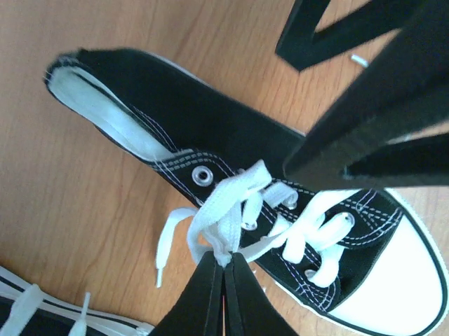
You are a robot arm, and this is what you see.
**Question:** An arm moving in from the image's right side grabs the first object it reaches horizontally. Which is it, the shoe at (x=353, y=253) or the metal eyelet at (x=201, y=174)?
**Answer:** the shoe

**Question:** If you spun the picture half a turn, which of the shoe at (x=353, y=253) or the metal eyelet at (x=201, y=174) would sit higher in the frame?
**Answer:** the shoe

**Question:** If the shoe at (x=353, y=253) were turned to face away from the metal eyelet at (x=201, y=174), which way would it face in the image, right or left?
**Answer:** right

